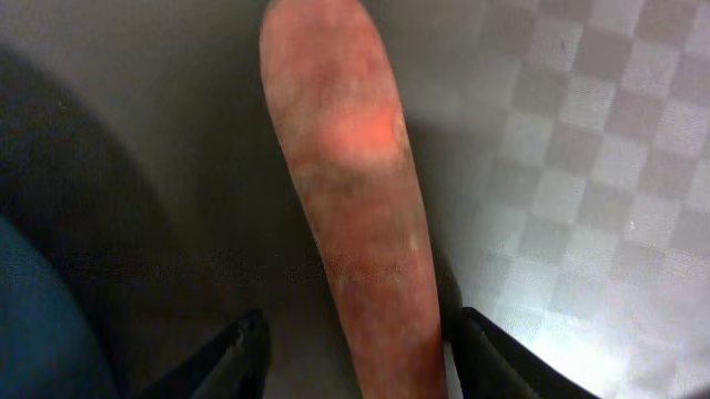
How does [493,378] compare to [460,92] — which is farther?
[460,92]

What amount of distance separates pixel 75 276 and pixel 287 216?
6.4 cm

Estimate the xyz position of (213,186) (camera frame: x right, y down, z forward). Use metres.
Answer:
(-0.039, -0.004, 0.098)

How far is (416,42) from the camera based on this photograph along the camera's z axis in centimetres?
9.3

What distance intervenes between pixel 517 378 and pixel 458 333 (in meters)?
0.018

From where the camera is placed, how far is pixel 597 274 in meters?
0.095

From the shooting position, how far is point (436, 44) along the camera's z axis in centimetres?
9.3

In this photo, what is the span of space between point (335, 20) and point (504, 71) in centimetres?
4.6

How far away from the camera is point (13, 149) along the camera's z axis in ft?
0.329

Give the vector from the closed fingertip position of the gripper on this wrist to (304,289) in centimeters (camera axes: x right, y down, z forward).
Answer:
(-1.4, -0.9, 0.3)

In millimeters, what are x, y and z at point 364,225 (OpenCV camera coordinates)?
(1, 5, 78)

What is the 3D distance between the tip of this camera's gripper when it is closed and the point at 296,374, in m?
0.022

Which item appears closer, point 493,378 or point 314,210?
point 493,378

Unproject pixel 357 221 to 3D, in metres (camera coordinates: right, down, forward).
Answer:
(0.000, 0.004, 0.078)

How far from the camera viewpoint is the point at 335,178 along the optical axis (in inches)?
3.04

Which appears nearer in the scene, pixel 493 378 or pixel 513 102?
pixel 493 378

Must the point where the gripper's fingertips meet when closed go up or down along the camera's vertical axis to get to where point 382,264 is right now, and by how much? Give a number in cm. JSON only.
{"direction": "up", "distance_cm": 2.0}

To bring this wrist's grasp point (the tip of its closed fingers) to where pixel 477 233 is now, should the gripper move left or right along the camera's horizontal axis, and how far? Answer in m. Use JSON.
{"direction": "right", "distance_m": 0.033}

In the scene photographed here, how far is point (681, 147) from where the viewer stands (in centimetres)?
9.2

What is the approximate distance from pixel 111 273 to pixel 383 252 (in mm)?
79

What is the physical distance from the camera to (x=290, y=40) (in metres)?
0.076

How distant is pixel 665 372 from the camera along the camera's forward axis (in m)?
0.096

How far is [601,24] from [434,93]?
0.046 m

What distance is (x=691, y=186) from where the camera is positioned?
9.2cm
